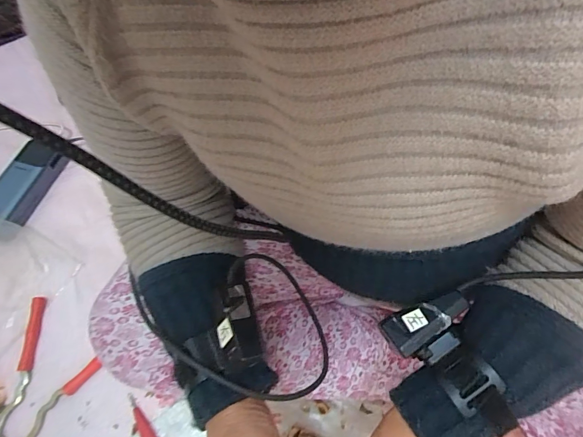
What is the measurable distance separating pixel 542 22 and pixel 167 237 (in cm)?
31.4

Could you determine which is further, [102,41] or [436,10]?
[102,41]

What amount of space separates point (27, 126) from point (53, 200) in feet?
1.784

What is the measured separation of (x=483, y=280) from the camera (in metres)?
0.294

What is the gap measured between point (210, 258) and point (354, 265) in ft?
0.442

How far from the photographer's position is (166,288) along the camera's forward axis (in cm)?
33.3

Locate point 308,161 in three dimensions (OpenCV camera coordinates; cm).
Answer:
(0.9, -3.0, 18.5)

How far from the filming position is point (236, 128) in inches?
8.12

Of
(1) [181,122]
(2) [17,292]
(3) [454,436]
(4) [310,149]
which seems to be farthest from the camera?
(2) [17,292]

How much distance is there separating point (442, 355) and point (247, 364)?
0.477 feet

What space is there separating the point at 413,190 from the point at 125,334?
32.3 centimetres

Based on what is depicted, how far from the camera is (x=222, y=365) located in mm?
303

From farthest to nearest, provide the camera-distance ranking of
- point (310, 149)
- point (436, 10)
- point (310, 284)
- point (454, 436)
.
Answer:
point (310, 284)
point (454, 436)
point (310, 149)
point (436, 10)

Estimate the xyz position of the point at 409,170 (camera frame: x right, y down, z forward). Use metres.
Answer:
(0.057, -0.023, 0.174)

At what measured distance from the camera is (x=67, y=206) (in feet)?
1.845

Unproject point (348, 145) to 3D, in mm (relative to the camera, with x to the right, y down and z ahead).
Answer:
(28, -35, 173)

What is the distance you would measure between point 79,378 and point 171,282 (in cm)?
24.0

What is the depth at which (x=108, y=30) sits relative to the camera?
189 millimetres

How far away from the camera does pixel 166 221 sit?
35.0 centimetres

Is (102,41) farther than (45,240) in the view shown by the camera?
No

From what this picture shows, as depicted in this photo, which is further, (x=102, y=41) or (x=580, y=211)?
(x=580, y=211)

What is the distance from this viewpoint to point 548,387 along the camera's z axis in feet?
0.794

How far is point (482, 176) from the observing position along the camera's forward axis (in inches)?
6.46
